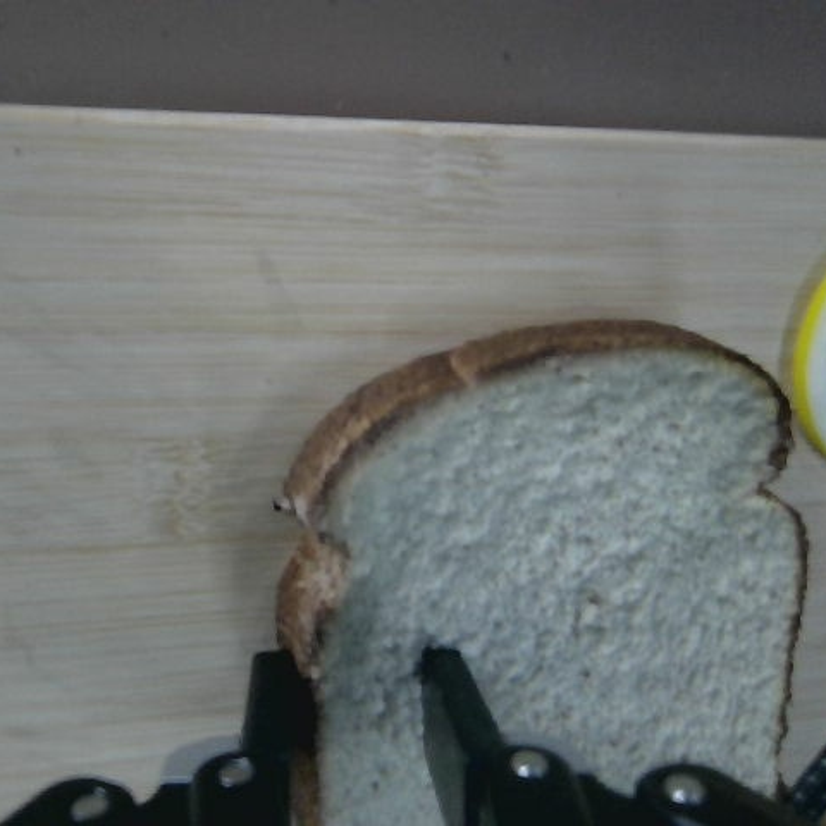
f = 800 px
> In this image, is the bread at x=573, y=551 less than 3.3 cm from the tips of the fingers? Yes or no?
no
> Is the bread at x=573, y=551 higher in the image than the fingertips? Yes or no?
Yes.
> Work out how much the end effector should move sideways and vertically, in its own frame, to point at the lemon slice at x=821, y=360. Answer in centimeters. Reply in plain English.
To center the lemon slice at x=821, y=360 on the tool axis, the gripper moves 9.3 cm to the right and 6.8 cm up.
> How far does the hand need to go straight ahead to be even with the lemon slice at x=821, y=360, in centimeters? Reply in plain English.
Only counting the approach direction, the lemon slice at x=821, y=360 is forward of the fingertip plane by 0.9 cm.
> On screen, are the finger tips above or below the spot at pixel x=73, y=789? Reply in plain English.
The finger tips appear above the spot at pixel x=73, y=789 in the photo.
